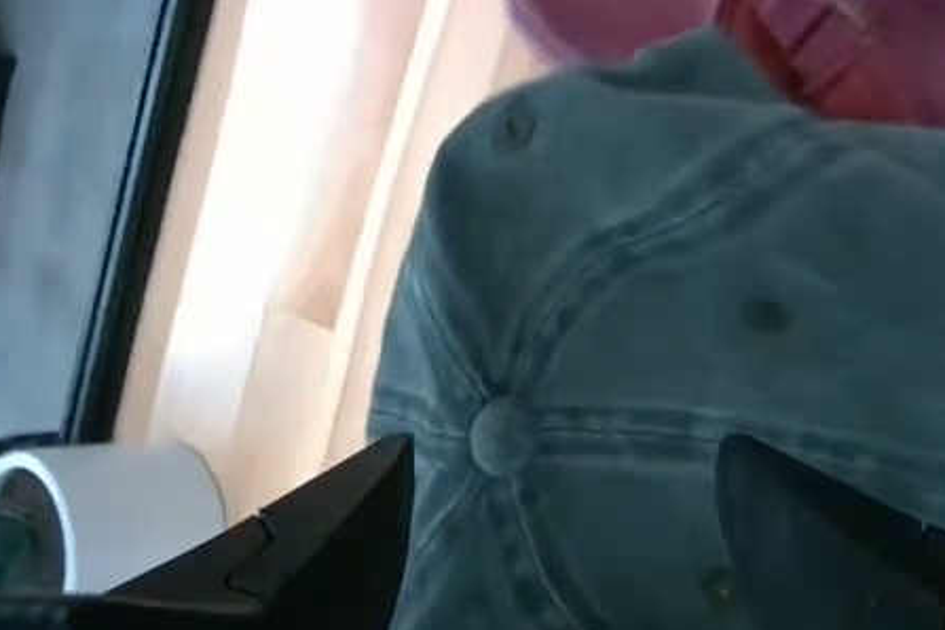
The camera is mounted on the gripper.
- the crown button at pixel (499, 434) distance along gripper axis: 0.029 meters
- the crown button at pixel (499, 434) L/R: left
